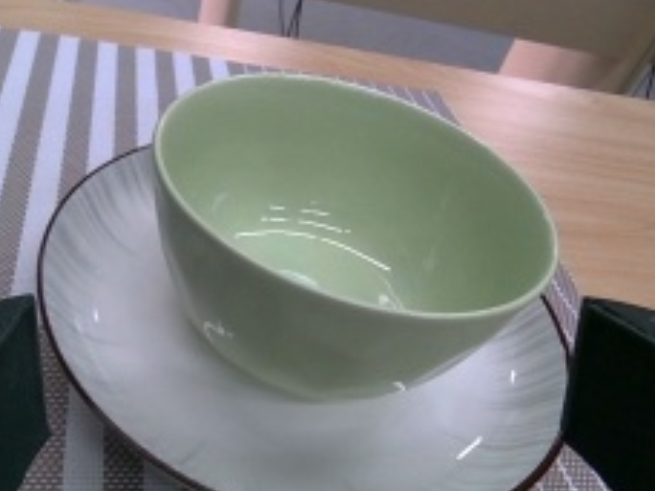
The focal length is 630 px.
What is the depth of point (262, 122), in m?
0.226
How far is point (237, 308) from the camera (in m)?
0.160
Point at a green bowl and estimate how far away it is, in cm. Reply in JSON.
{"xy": [351, 228], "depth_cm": 25.2}
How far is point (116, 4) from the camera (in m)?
2.071
